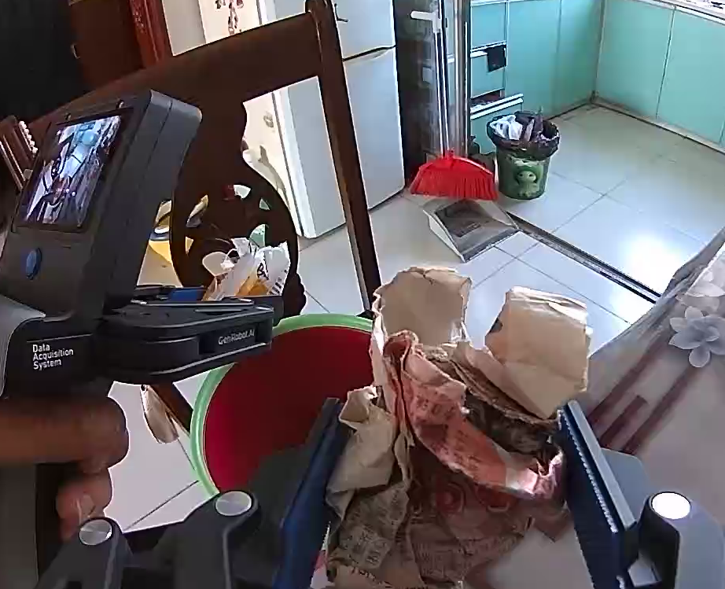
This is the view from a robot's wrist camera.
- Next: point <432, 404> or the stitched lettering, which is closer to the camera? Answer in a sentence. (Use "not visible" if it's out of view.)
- not visible
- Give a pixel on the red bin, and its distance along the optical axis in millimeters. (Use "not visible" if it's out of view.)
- <284, 392>, 542 millimeters
